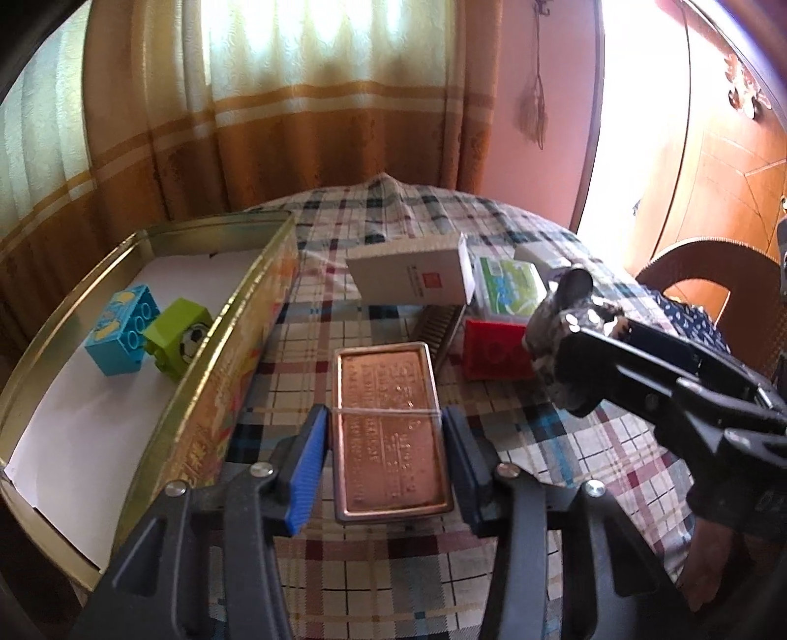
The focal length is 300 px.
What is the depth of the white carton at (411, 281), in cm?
19.9
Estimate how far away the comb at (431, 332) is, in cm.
18.5
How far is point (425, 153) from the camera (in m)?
0.597
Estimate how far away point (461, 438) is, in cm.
9.4
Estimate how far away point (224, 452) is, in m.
0.128
